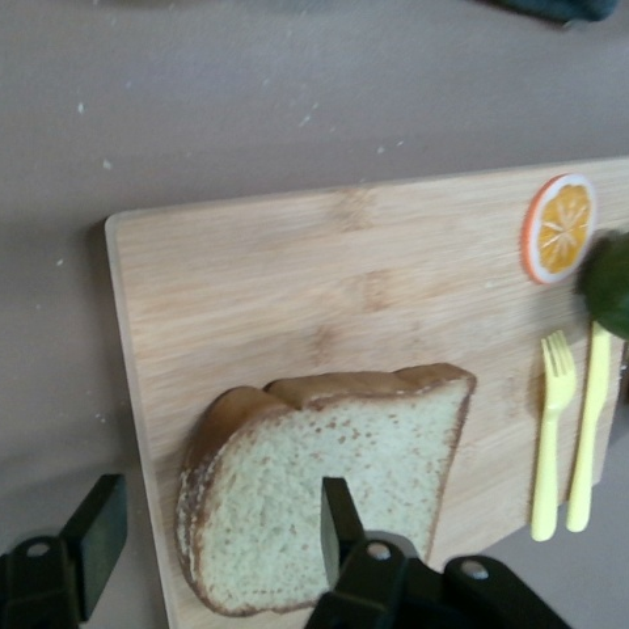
**Is the yellow fork at pixel [561, 379] located on the left relative to the gripper in this image?
A. No
B. Yes**
A

**Is the bread located on the left relative to the gripper in this image?
A. No
B. Yes**
A

**Is the yellow knife located on the left relative to the gripper in this image?
A. Yes
B. No**
B

**Is the avocado located on the left relative to the gripper in this image?
A. No
B. Yes**
A

**Is the orange slice located on the left relative to the gripper in this image?
A. Yes
B. No**
B

**How far must the end effector move forward until its tips are level with the orange slice?
A. 4 centimetres
B. 6 centimetres
C. 2 centimetres
D. 11 centimetres**
D

**Would moving the gripper 6 centimetres in its pointing direction leave it still before the avocado?
A. Yes
B. No**
A

**you need to point at the orange slice - up or down in your camera picture?
A. up
B. down**
A

